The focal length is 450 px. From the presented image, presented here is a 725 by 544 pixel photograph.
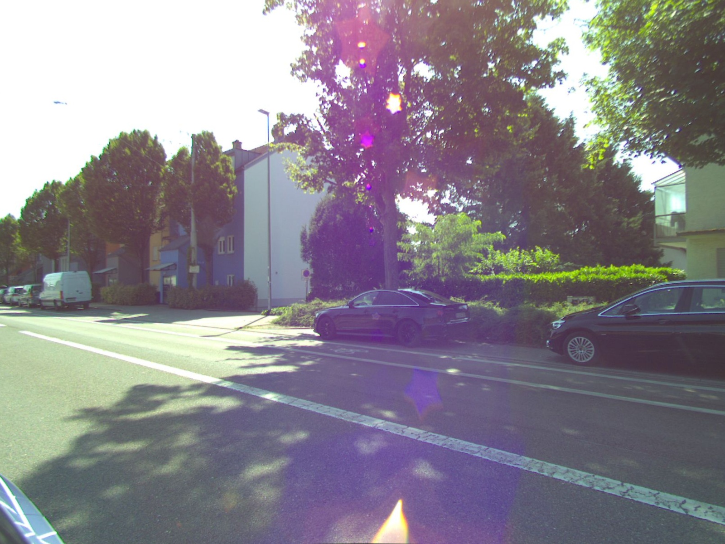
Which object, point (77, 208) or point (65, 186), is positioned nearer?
point (77, 208)

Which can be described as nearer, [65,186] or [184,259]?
[184,259]

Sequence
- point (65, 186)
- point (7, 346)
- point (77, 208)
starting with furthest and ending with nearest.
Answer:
point (65, 186) → point (77, 208) → point (7, 346)

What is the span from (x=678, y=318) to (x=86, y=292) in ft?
114

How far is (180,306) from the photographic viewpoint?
92.5 feet

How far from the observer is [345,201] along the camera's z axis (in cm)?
1927

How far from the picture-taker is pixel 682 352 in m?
7.42

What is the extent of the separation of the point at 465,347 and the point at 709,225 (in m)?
11.5

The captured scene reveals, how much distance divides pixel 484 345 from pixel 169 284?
28.3 meters

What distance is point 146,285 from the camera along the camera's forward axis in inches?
1317

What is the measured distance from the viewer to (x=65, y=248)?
161ft

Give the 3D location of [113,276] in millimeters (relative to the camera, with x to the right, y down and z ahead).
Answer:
(-21856, 359, 40163)

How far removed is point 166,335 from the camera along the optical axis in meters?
14.4

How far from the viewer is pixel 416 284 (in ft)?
63.2

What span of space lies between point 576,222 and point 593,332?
110 ft

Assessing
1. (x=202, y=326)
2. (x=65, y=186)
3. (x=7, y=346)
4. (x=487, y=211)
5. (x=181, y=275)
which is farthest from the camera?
(x=65, y=186)

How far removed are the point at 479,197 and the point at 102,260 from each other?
40.0 metres

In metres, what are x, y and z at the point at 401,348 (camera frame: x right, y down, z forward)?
(0.99, 1.87, 11.41)

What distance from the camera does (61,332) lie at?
597 inches

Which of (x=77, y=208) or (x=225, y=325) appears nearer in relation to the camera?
(x=225, y=325)

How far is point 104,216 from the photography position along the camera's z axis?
33.1 meters

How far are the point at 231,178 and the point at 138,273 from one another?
17.3 meters

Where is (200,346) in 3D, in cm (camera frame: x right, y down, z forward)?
(-407, 181, 1142)
